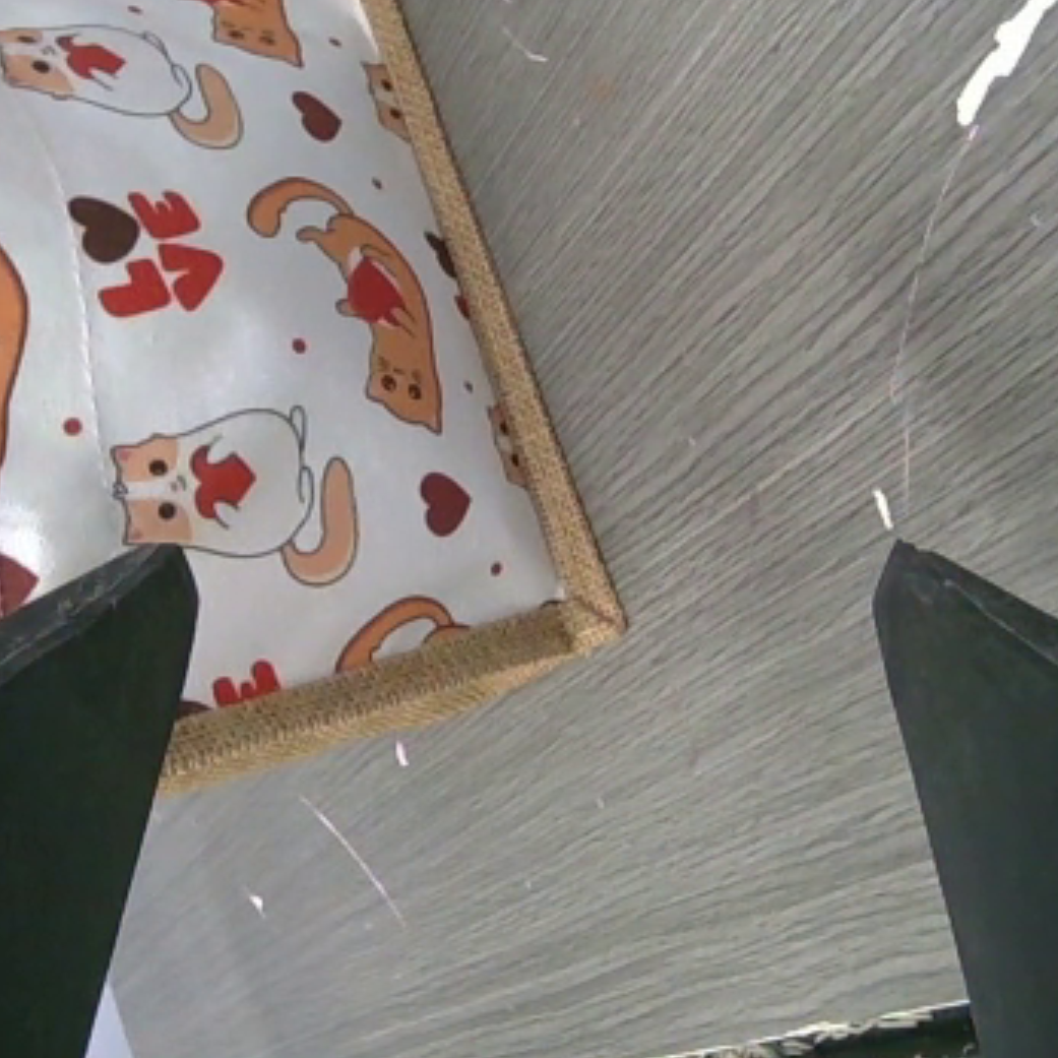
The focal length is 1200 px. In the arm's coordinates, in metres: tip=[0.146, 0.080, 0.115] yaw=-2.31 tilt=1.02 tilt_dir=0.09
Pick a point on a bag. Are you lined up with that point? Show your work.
Bag: pixel (178, 300)
Where the gripper would land if it went straight down: (1016, 429)
Offset right in the image: about -0.150 m
Offset up in the image: about 0.016 m
Image right, in the arm's axes = (cos(yaw), sin(yaw)) = (cos(-2.31), sin(-2.31)) = (-0.674, -0.739)
Image up, in the arm's axes = (-sin(yaw), cos(yaw)) = (0.739, -0.674)
Move = offset right * image right + offset up * image up = -0.150 * (-0.674, -0.739) + 0.016 * (0.739, -0.674) = (0.113, 0.100) m
New position = tip + move = (0.146, 0.080) + (0.113, 0.100) = (0.259, 0.180) m
Distance to move = sqrt(0.113^2 + 0.100^2) = 0.151 m
Lined up (within 0.02 m)? 0.151 >= 0.02, so no
